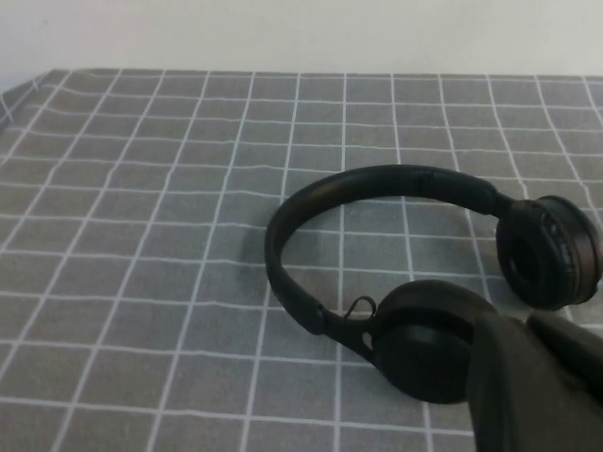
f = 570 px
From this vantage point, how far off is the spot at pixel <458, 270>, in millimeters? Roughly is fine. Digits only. 403
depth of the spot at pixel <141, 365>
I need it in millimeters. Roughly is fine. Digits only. 344
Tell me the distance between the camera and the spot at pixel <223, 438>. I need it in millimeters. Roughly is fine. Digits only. 309
